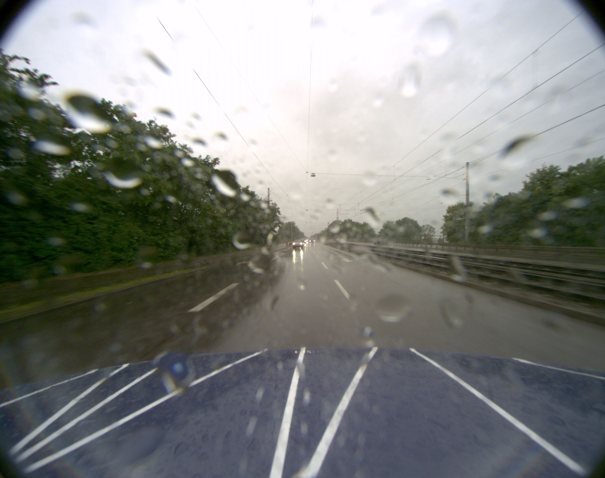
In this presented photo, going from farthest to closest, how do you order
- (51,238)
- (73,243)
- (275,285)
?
(73,243), (51,238), (275,285)

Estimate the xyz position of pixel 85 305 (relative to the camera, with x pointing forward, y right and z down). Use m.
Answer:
(5.62, -5.78, 1.69)

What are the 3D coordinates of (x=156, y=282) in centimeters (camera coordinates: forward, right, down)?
(827, -573, 161)

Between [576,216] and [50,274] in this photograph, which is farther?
[576,216]

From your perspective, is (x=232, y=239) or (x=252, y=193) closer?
(x=232, y=239)

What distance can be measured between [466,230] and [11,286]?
43.2 metres

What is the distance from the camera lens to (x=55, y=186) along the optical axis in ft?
31.4

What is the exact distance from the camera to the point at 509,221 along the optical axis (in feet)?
79.6

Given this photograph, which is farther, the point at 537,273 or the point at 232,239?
the point at 232,239

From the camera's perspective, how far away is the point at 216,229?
19.7 metres

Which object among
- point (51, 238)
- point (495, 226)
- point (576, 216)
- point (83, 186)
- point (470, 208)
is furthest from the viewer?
point (470, 208)

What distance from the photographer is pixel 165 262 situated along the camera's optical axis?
14.5 m

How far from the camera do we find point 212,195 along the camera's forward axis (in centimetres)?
2742

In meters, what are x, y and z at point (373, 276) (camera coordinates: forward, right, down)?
(8.74, 2.88, 1.44)

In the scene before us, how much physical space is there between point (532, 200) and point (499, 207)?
4.19 metres

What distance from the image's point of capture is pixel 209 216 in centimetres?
1932

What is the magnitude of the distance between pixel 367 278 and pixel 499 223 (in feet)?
96.0

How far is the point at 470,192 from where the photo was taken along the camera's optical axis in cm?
3030

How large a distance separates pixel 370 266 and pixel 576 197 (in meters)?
23.7

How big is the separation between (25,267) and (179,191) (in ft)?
31.2

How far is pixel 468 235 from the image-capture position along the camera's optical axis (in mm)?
30487

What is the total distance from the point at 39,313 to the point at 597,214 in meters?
32.8

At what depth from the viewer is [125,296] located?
6.72 metres
